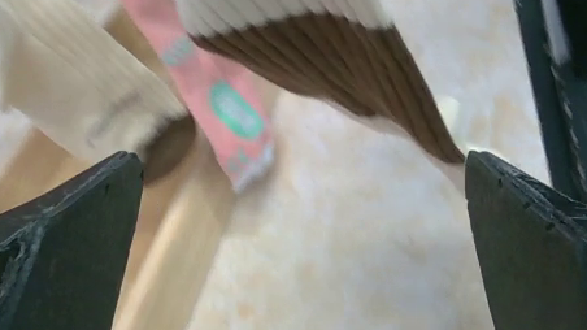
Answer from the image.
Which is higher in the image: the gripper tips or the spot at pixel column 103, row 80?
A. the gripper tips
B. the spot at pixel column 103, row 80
B.
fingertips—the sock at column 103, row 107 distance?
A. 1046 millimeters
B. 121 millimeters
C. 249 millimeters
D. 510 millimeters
C.
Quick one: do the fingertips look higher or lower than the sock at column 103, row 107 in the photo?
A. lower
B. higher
A.
